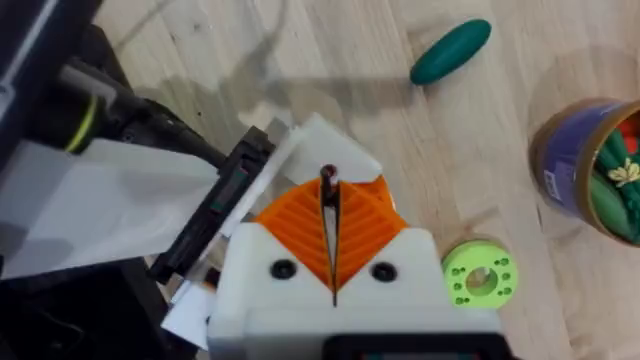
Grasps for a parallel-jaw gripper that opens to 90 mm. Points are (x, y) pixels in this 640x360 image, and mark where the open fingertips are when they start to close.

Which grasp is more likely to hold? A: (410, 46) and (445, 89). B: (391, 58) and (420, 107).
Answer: A

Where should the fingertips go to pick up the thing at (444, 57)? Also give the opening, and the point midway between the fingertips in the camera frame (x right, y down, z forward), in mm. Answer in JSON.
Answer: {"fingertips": [[431, 31], [460, 76]], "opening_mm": 56, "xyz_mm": [126, -126, 380]}

